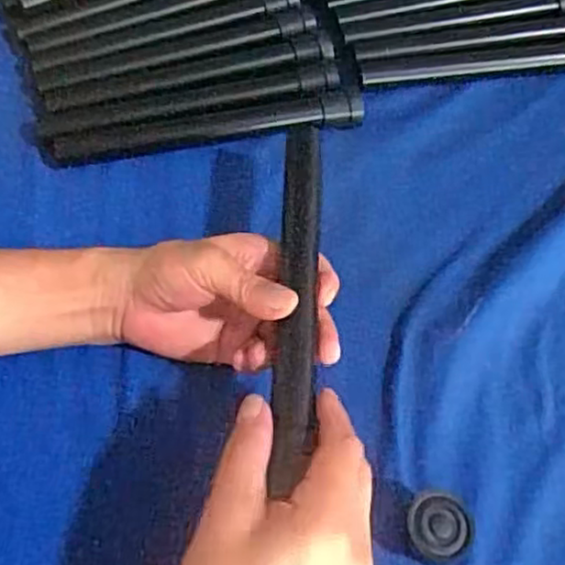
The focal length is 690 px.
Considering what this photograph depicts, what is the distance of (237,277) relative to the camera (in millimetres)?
405

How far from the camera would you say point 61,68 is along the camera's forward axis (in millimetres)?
570

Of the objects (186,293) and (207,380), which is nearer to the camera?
(186,293)

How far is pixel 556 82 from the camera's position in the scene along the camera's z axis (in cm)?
58.7

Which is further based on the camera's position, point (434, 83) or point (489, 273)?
point (434, 83)

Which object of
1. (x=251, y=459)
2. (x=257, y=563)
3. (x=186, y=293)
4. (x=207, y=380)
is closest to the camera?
(x=257, y=563)

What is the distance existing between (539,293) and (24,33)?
1.557ft

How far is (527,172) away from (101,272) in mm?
337

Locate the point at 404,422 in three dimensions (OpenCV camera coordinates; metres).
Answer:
(0.076, 0.084, 0.443)

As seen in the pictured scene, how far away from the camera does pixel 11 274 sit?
0.424m

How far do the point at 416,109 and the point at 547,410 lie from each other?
10.30 inches

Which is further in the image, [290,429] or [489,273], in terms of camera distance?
[489,273]

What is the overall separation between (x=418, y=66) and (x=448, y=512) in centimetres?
36.8

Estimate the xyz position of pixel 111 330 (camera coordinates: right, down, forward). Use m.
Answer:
(-0.106, 0.028, 0.443)

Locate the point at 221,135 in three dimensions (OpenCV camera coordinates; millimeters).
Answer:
(-48, -118, 542)

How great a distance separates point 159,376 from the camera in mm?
463

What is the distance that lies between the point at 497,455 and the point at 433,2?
0.409 metres

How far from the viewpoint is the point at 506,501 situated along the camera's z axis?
1.401ft

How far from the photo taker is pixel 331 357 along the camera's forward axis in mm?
406

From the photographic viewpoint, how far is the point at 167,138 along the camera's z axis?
538 millimetres

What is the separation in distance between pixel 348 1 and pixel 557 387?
38.4 cm

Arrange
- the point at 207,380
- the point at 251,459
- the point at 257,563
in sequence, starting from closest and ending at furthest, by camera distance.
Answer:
the point at 257,563 < the point at 251,459 < the point at 207,380

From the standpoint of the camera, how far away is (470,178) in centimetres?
54.5
